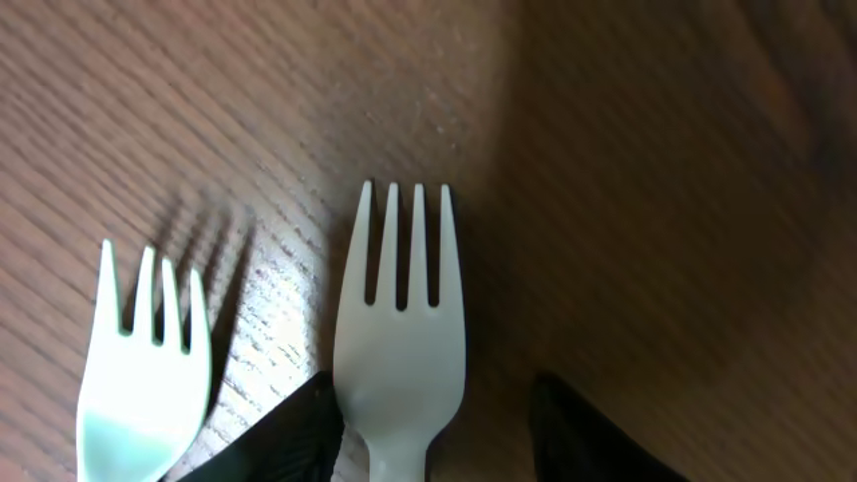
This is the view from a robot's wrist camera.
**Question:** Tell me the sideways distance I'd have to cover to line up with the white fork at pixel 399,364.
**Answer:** 0.2 inches left.

